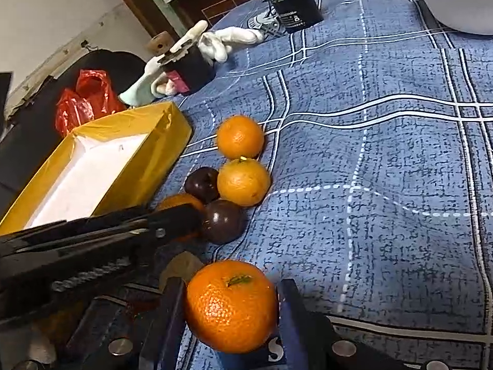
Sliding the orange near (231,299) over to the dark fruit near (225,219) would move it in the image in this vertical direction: up.
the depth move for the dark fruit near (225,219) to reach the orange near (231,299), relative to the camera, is closer
